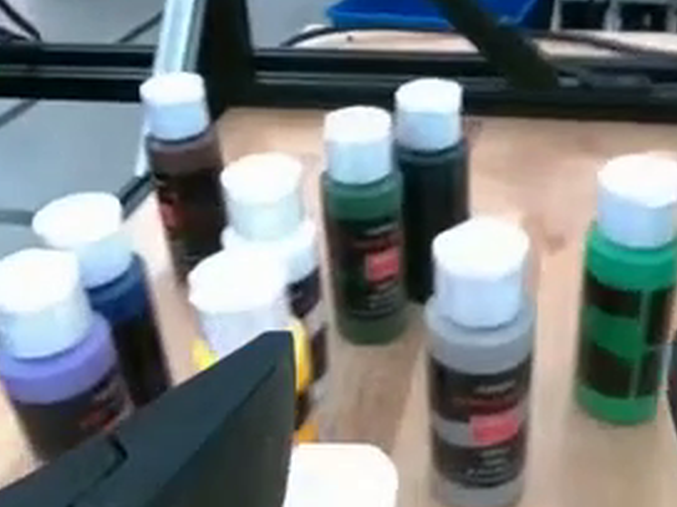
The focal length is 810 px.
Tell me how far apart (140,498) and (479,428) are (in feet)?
0.644

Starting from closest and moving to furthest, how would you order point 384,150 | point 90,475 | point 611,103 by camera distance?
point 90,475, point 384,150, point 611,103

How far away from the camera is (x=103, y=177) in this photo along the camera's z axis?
229.4 centimetres

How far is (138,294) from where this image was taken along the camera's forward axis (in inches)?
10.98

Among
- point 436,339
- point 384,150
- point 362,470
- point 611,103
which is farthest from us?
point 611,103

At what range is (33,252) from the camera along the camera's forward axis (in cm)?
24.8

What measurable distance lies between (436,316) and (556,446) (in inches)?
3.50

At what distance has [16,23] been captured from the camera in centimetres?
68.3

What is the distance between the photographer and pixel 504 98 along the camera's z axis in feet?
1.724

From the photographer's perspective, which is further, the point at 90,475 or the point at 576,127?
the point at 576,127

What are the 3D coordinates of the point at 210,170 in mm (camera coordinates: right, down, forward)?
(-57, -38, 371)

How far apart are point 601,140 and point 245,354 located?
0.438 m

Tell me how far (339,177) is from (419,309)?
0.082 metres

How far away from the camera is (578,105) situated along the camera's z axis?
51.4 cm

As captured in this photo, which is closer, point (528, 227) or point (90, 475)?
point (90, 475)

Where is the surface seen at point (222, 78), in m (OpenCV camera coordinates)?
(-0.079, -0.122, 0.565)

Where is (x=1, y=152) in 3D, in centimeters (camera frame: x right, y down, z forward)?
(-101.1, -30.7, 251.9)

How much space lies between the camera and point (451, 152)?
327 mm

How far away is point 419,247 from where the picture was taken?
1.127ft

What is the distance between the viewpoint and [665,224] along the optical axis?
25.2 centimetres

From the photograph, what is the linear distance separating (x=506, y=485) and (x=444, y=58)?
0.370 metres

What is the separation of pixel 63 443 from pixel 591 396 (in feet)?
0.598

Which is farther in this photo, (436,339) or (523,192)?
(523,192)
